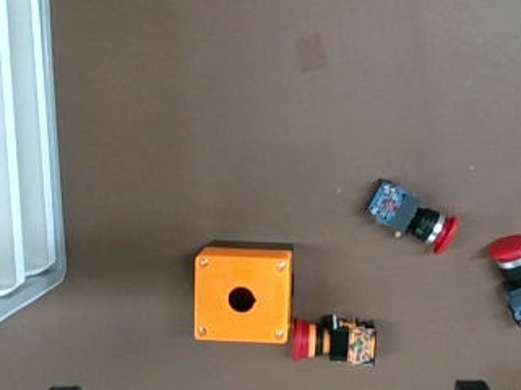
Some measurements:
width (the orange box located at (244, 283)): 3.1 inches.
